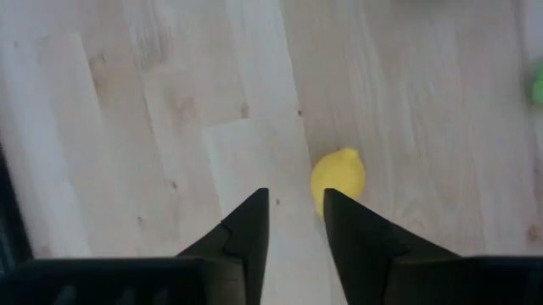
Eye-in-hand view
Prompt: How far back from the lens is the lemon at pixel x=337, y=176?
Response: 0.211 m

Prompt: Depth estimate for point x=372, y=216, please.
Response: 0.080 m

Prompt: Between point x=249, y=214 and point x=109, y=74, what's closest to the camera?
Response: Point x=249, y=214

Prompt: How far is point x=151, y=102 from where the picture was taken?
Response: 0.255 m

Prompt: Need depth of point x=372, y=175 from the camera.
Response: 0.245 m

